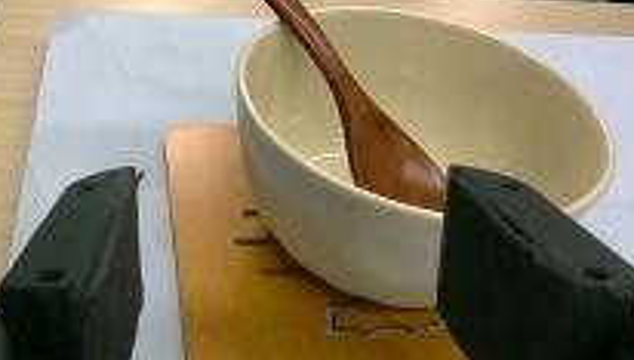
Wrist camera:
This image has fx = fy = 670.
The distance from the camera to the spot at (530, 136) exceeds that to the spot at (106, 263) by 17.8 cm.
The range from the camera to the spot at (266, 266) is 24.0 cm.
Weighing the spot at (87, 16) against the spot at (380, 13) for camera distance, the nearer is the spot at (380, 13).
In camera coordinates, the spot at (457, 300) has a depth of 10.0 cm.
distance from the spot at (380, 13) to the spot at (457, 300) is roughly 18.4 cm
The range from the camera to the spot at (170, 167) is 27.1 cm.
